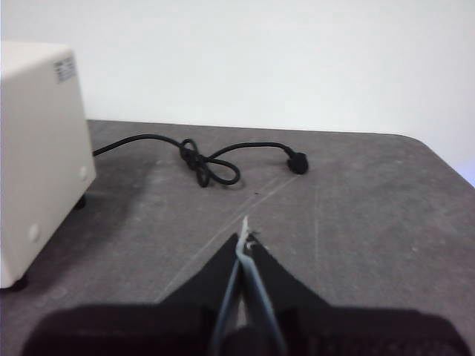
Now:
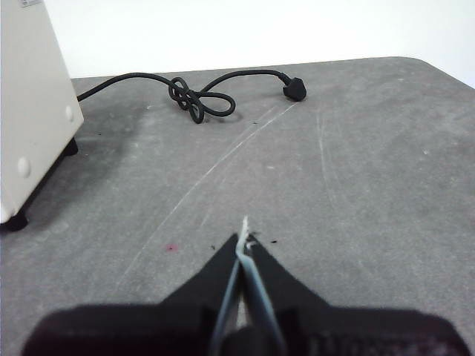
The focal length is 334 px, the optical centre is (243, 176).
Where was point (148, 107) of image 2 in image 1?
[157, 162]
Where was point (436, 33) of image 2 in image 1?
[437, 118]
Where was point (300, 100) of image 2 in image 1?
[302, 173]
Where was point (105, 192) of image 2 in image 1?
[105, 257]
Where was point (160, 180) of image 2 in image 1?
[159, 249]
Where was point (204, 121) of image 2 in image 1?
[209, 185]
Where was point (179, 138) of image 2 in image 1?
[183, 202]
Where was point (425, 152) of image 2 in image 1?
[414, 249]
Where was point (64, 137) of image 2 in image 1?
[75, 197]
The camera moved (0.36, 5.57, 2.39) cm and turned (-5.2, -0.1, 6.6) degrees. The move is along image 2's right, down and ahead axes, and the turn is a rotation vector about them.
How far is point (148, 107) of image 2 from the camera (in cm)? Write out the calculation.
Same point in image 1: (157, 162)
Lens distortion: small
Without the rotation = (157, 162) rotated by (5.2, 0.1, -6.6) degrees = (154, 142)
Parallax in y = 142 - 107 = 35 px
Pixels from centre = 142 - 176 = -34 px
Depth = (focal length · move down - pixels from centre · move ahead) / parallax = (334 · 5.57 - (-34) · 2.39) / 35 = (1860.38 - (-81.26)) / 35 = 1941.64 / 35 = 55.5 cm
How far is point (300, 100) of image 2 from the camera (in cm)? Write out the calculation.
Same point in image 1: (302, 173)
Lens distortion: small
Without the rotation = (302, 173) rotated by (5.2, 0.1, -6.6) degrees = (300, 136)
Parallax in y = 136 - 100 = 36 px
Pixels from centre = 136 - 176 = -40 px
Depth = (focal length · move down - pixels from centre · move ahead) / parallax = (334 · 5.57 - (-40) · 2.39) / 36 = (1860.38 - (-95.6)) / 36 = 1955.98 / 36 = 54.3 cm
